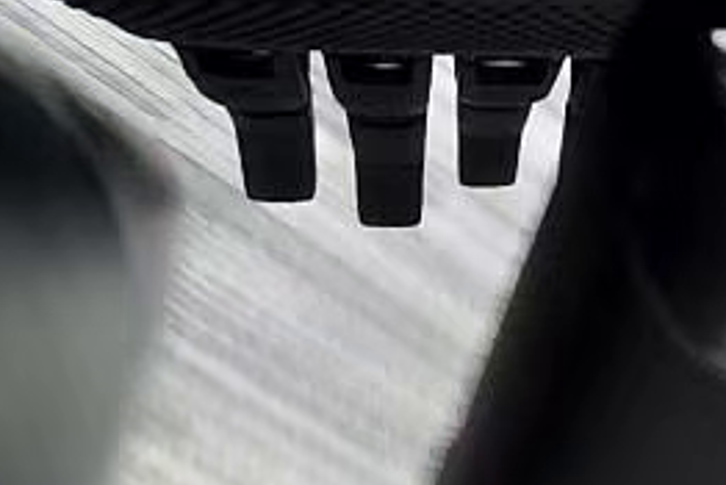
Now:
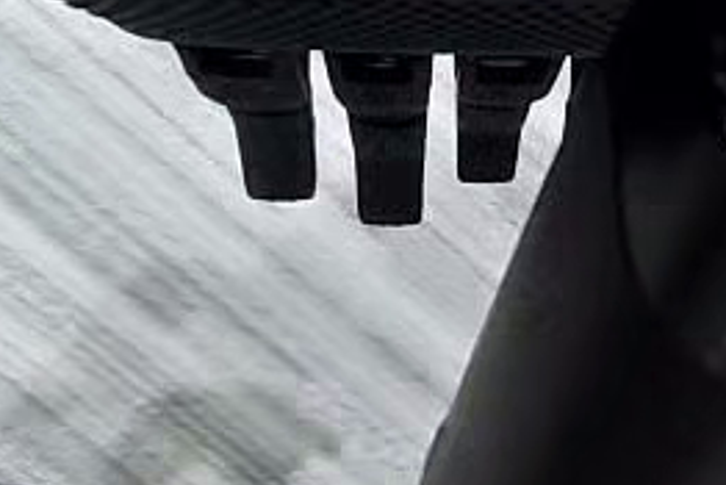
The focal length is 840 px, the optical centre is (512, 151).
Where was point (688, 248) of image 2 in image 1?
on the gripper
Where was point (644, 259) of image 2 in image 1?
on the gripper
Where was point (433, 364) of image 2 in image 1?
hidden
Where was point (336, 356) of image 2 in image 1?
hidden
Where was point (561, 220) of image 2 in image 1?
on the gripper
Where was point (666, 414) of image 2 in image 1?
on the gripper
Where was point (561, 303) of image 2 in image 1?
on the gripper
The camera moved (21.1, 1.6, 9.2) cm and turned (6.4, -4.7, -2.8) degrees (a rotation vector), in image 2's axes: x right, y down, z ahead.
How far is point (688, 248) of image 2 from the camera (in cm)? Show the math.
In image 1: it moves with the camera, so can't triangulate
Depth by eye ≈ 6.0 cm
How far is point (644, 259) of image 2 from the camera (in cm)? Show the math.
In image 1: it moves with the camera, so can't triangulate
Depth by eye ≈ 6.2 cm
